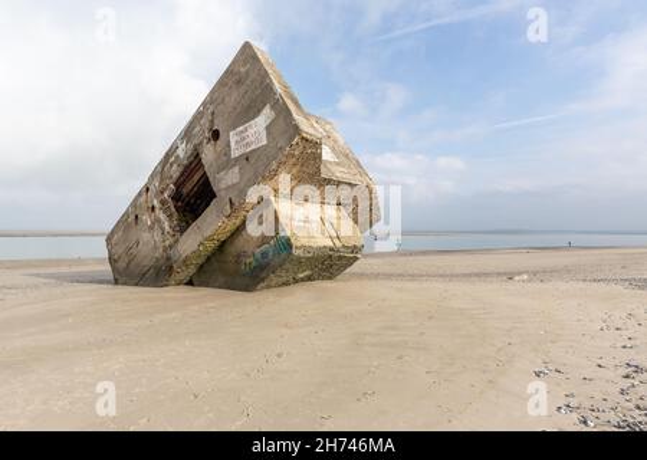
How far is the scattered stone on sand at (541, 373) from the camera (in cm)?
291.5
